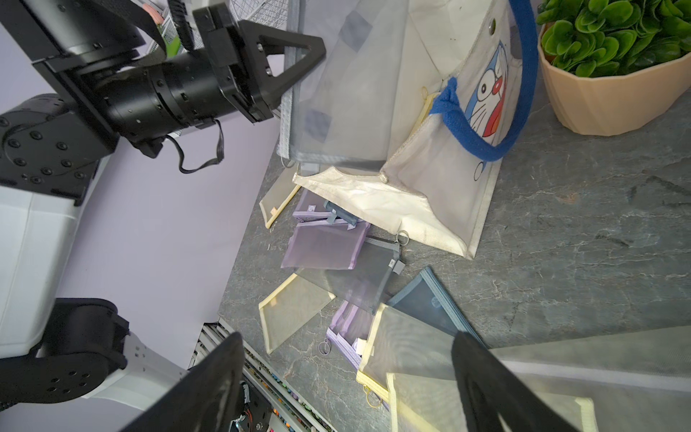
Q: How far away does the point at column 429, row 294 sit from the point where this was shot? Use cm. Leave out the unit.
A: 37.3
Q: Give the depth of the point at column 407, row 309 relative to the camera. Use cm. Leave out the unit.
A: 38.5
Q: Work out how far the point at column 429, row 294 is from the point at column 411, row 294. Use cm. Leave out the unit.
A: 2.9
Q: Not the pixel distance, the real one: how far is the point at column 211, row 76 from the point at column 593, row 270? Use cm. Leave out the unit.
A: 42.7
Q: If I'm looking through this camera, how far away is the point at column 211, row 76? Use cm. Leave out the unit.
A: 19.3
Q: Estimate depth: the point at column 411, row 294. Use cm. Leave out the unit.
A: 38.9
